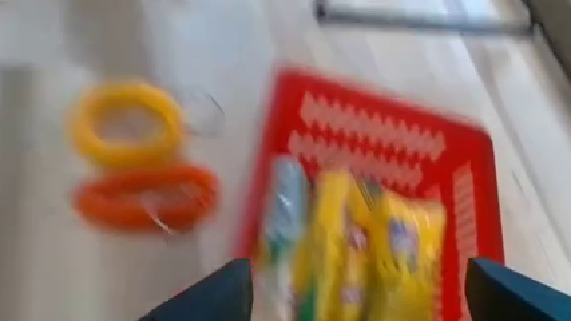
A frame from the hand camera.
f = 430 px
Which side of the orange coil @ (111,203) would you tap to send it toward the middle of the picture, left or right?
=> Left.
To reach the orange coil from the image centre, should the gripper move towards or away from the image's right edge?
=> Away from.
